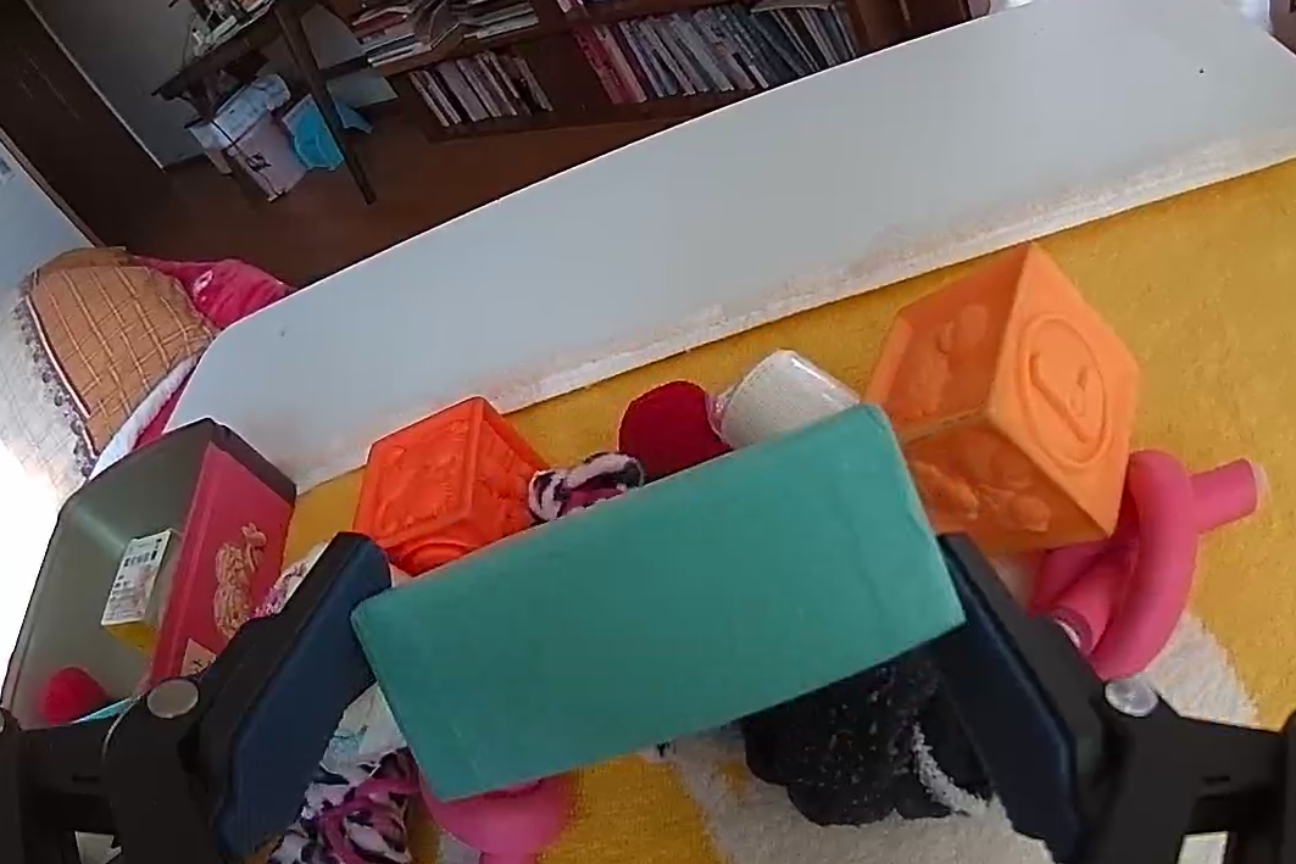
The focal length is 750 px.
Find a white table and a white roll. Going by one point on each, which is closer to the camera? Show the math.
White table: at (788, 166), depth ≈ 36.2 cm
White roll: at (776, 397), depth ≈ 21.3 cm
Depths: 21.3 < 36.2
Closer: white roll
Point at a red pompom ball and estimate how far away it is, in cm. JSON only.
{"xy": [666, 428], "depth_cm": 23.5}
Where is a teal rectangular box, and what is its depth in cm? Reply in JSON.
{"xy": [666, 605], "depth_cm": 8.8}
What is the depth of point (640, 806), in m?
0.182
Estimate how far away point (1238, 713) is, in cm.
12.2
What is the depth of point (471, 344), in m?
0.382
